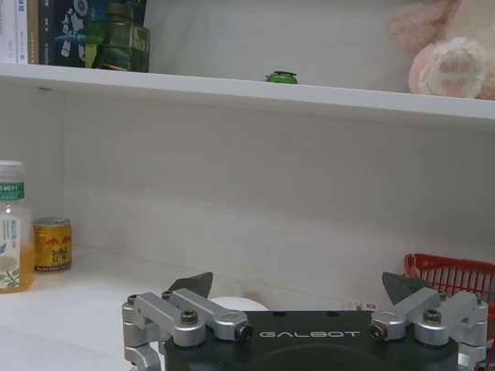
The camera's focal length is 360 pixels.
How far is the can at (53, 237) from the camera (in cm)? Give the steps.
Physical size ≈ 9.6 cm
Opposite edges: (53, 218), (53, 271)
Apparent size = 271 - 218 = 53 px
Depth = focal length × physical size / apparent size = 360 × 9.6 / 53 = 65.2 cm
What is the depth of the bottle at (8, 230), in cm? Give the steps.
Physical size ≈ 20.7 cm
Opposite edges: (8, 161), (8, 293)
Apparent size = 293 - 161 = 132 px
Depth = focal length × physical size / apparent size = 360 × 20.7 / 132 = 56.5 cm
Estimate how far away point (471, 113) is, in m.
0.363
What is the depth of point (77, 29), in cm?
56.1
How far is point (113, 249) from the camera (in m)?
0.775
